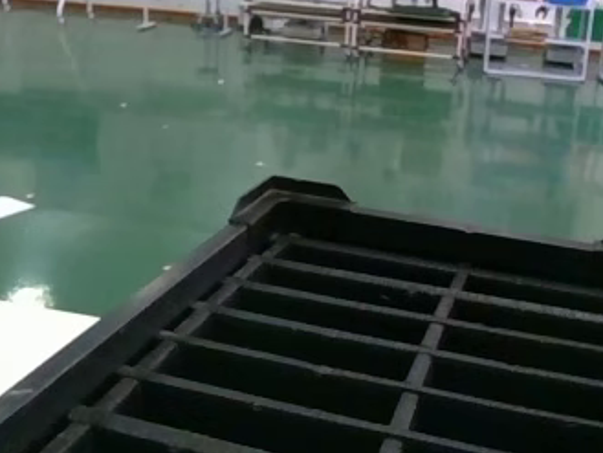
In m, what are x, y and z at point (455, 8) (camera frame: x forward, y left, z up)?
(5.763, -1.273, 1.812)

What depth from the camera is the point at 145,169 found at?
3343 mm

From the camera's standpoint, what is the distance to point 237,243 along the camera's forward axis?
0.513m

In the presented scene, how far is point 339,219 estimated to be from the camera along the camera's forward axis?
55.9cm

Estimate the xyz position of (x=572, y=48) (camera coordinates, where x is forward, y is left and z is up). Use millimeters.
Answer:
(5600, -2222, 1460)

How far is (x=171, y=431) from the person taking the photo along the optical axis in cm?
35.1

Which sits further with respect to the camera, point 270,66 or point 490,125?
point 270,66

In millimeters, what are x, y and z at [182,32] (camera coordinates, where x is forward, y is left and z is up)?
(6959, 1126, 1862)

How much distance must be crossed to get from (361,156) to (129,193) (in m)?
1.176

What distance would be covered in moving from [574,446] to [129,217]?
2.592 metres

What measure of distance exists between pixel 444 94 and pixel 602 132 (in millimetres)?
1204

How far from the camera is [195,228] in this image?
2.747m

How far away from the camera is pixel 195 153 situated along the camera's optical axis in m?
3.601

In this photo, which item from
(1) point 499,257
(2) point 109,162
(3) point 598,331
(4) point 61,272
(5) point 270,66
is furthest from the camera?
(5) point 270,66

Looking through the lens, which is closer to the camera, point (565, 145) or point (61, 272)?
point (61, 272)

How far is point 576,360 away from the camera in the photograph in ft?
1.368

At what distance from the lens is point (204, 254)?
1.590 feet

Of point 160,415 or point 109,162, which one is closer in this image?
point 160,415

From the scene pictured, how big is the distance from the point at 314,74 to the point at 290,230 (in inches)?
199.51

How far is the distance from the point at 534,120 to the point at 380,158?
4.786 ft

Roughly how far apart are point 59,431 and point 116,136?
3557 millimetres

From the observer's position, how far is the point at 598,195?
10.656ft

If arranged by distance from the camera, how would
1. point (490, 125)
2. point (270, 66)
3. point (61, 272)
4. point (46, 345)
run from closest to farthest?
point (46, 345)
point (61, 272)
point (490, 125)
point (270, 66)
